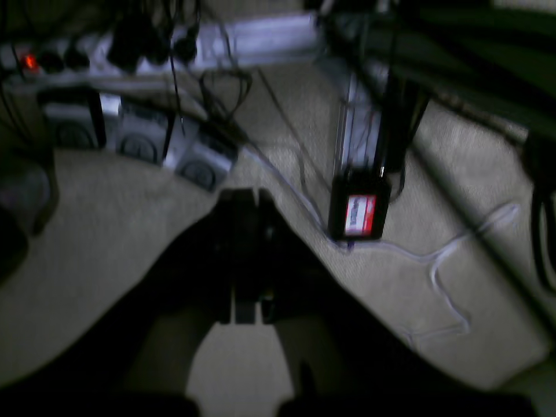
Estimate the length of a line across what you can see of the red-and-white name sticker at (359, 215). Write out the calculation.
Real size ≈ 8.3 cm
Opposite edges: (358, 235), (362, 195)
Apparent size = √((362 - 358)² + (235 - 195)²) = 40 px
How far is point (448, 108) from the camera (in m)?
0.629
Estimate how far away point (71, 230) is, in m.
0.755
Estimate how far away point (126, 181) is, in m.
0.677
